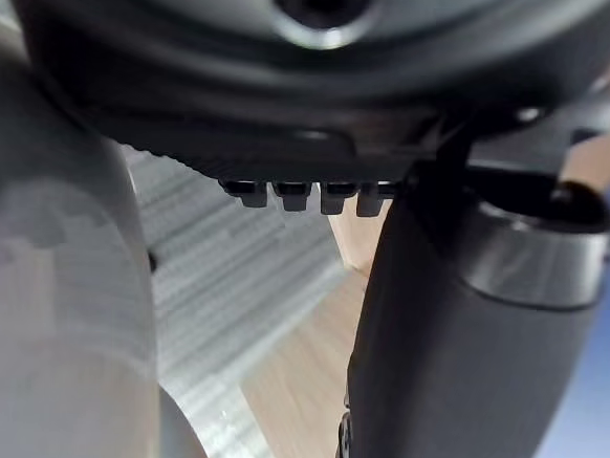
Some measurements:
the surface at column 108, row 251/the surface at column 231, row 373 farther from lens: the surface at column 231, row 373
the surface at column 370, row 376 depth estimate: 6.5 centimetres
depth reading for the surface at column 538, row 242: 4.1 centimetres
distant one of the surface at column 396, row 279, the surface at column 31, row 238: the surface at column 31, row 238
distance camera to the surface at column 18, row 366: 8.5 centimetres
